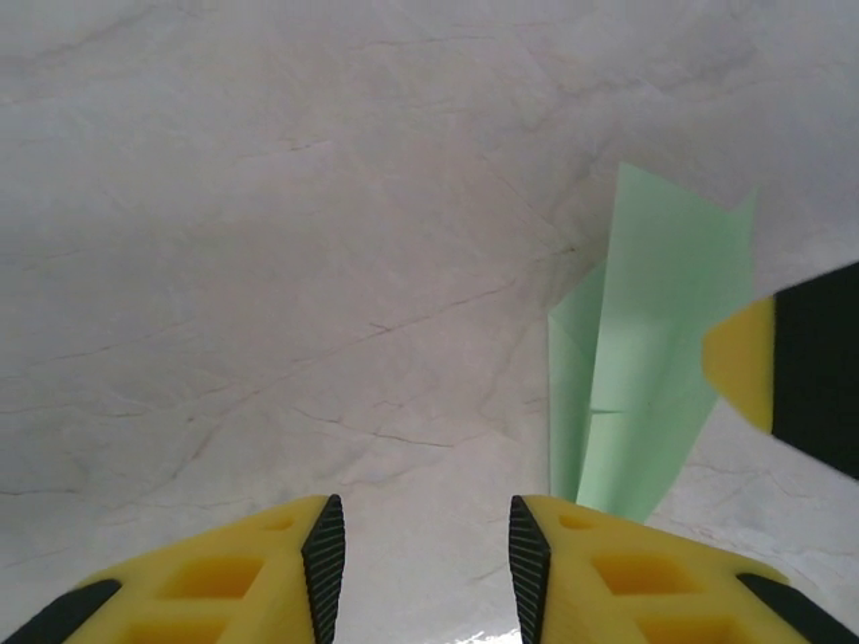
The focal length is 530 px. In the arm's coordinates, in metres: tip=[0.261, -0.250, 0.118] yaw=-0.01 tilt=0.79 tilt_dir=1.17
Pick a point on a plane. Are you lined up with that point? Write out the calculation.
Plane: pixel (644, 377)
Going straight down, the gripper lands at: (323, 494)
Gap right in the picture ~ 0.142 m
Gap up in the picture ~ 0.046 m
Picture right, in the arm's axes = (cos(yaw), sin(yaw)) = (cos(-0.01), sin(-0.01)) = (1.000, -0.010)
Picture up, in the arm's axes = (-sin(yaw), cos(yaw)) = (0.010, 1.000)
Move = gap right * picture right + gap up * picture up = 0.142 * (1.000, -0.010) + 0.046 * (0.010, 1.000) = (0.142, 0.045) m
Goal = tip + move = (0.261, -0.250) + (0.142, 0.045) = (0.403, -0.205) m
Distance to move = sqrt(0.142**2 + 0.045**2) = 0.149 m
Lined up (within 0.02 m)? 0.149 >= 0.02, so no
